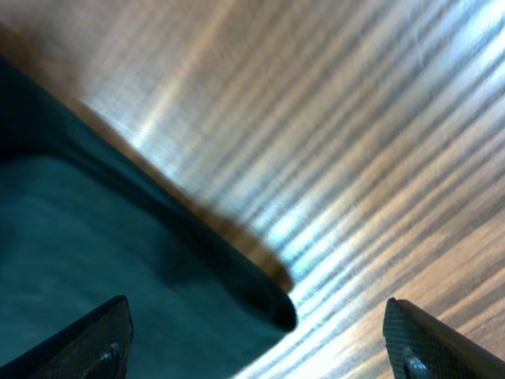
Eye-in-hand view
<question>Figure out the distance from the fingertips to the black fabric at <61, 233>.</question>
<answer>6.9 cm.</answer>
